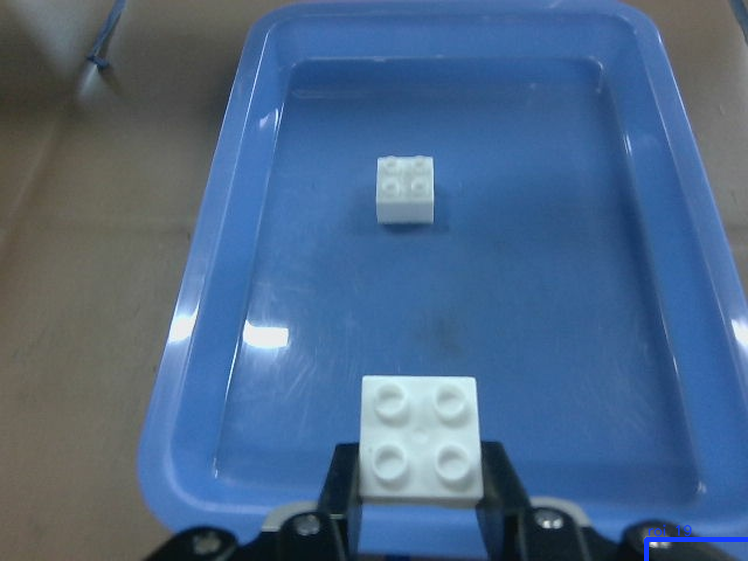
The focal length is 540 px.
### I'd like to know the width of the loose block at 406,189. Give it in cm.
3.2 cm

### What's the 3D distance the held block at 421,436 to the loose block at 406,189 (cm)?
Close to 18.2 cm.

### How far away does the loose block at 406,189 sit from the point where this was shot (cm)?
30.1 cm, roughly.

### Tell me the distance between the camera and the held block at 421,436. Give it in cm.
That's 14.5 cm.

